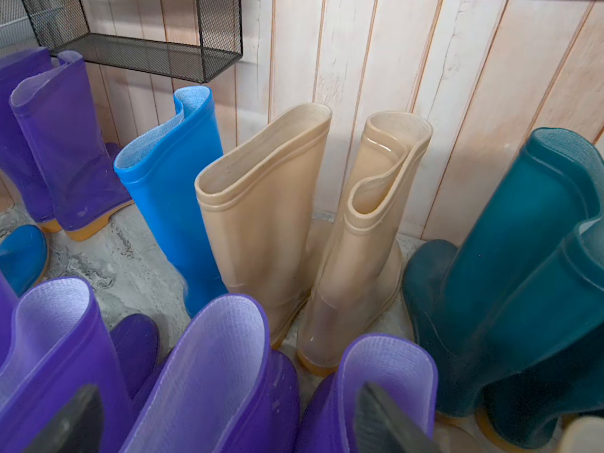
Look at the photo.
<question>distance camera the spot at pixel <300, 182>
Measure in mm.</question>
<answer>Around 356 mm</answer>
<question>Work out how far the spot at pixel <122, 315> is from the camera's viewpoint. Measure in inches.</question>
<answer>Around 19.3 in</answer>
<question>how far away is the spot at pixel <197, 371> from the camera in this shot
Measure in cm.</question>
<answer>Around 18.7 cm</answer>
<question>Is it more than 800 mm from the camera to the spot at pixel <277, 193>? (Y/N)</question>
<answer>N</answer>
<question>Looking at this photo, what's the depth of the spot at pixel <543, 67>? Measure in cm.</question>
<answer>Around 47.2 cm</answer>
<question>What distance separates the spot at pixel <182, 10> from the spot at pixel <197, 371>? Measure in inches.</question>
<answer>Around 23.4 in</answer>
